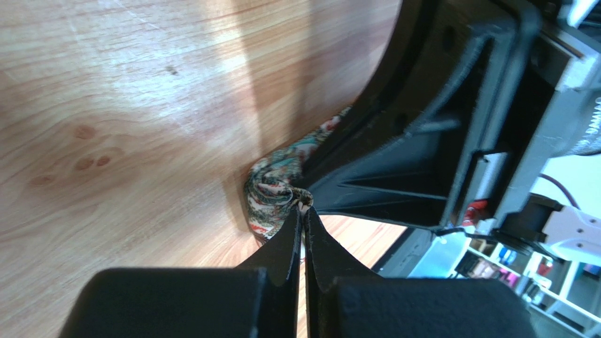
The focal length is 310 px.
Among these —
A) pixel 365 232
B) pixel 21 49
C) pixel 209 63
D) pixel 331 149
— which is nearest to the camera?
pixel 21 49

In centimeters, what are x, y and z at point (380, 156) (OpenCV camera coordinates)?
(3.3, -0.7, 13.4)

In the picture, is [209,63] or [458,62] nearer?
[458,62]

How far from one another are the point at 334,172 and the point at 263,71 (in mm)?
55

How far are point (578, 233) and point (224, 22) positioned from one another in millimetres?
482

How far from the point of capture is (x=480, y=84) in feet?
0.307

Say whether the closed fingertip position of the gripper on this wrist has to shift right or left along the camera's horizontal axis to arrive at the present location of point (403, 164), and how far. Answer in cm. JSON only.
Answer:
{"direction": "right", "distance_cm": 4.5}

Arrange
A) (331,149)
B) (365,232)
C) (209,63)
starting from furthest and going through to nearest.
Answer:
1. (365,232)
2. (331,149)
3. (209,63)

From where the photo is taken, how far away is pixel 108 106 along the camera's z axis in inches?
3.77

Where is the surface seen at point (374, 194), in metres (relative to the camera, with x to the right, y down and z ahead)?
(0.036, 0.011, 0.154)

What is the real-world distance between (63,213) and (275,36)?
0.103 meters

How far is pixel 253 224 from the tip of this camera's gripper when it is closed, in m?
0.030

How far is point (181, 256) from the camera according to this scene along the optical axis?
14.3 centimetres

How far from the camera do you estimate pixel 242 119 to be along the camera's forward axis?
0.136m

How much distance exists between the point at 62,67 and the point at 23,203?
0.139 feet

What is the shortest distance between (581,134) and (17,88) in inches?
7.08

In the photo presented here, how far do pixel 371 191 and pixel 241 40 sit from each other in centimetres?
9.1

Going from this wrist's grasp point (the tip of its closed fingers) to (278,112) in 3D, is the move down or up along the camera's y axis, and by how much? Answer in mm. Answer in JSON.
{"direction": "up", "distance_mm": 48}

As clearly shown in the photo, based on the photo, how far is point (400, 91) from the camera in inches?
4.94

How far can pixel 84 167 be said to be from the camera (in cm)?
9.8

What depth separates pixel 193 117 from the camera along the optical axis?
119mm

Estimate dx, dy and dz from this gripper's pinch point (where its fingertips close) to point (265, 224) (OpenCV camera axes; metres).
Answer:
(-0.019, 0.008, 0.006)

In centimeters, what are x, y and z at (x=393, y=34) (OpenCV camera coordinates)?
(3.8, -5.8, 12.8)

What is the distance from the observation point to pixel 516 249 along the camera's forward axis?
1.446ft

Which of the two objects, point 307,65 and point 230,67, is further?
point 307,65

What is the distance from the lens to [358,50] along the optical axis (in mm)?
176
